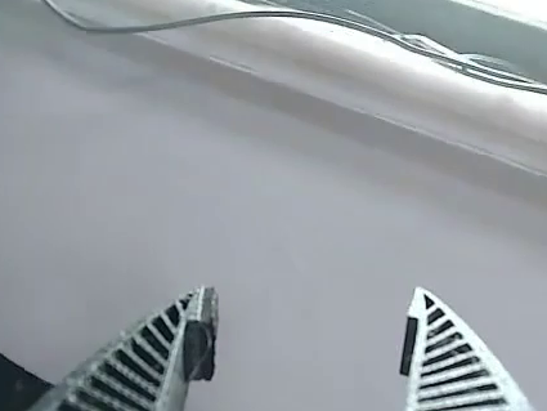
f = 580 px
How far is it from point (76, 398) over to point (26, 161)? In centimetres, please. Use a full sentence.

The segment joining point (76, 398) and point (26, 161) has a length of 30.7 centimetres.

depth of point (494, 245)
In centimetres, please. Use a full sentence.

Point (494, 245) sits 29.6 centimetres from the camera.

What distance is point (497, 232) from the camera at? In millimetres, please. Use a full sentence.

Point (497, 232) lies at roughly 295 millimetres from the camera.

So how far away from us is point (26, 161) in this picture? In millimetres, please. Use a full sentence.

From the lens, point (26, 161) is about 367 millimetres away.

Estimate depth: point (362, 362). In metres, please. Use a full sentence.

Measured from the camera, point (362, 362) is 0.333 metres away.

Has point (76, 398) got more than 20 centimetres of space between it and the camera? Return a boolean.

False

